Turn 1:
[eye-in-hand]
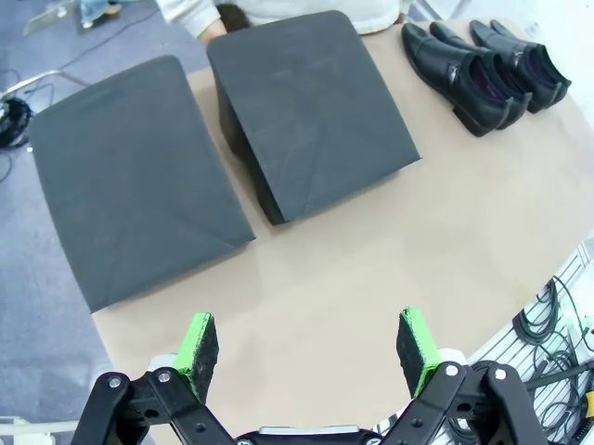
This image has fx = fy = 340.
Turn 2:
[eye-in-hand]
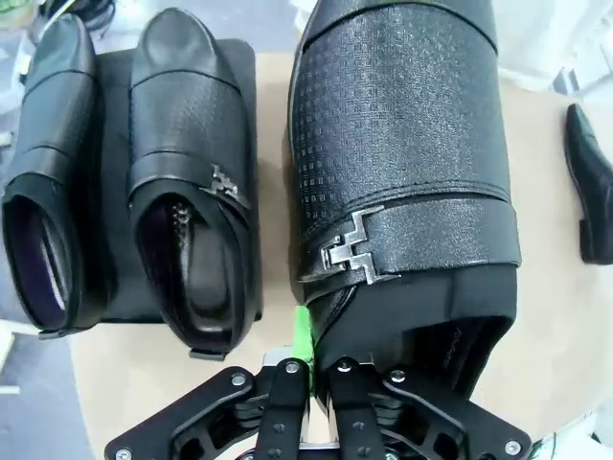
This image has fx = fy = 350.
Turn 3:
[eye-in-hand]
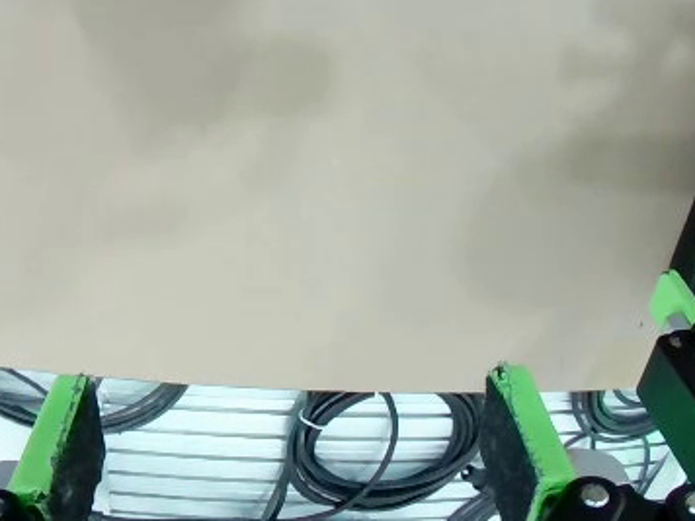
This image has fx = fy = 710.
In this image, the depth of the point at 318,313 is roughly 37.2 centimetres.
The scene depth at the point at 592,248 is 37.9 centimetres.
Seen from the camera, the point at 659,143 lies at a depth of 35.1 centimetres.
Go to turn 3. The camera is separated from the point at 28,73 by 28.3 centimetres.
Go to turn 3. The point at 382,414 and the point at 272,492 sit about 13.6 centimetres from each other.
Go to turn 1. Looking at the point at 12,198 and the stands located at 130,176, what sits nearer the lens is the stands located at 130,176.
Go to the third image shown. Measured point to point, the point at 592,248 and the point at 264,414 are 32.8 centimetres apart.
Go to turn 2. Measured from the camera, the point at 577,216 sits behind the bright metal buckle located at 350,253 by 34.9 centimetres.
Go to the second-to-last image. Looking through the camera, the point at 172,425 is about 7.9 centimetres away.
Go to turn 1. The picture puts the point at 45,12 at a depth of 150.1 centimetres.
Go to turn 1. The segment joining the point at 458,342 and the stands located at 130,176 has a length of 49.4 centimetres.
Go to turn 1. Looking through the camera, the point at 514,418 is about 6.5 centimetres away.
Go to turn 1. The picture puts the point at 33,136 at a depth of 30.5 centimetres.
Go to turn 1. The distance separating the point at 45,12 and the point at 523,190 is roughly 278.8 centimetres.
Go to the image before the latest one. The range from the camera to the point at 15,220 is 19.9 centimetres.
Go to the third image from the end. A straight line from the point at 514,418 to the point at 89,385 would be 148.0 centimetres long.
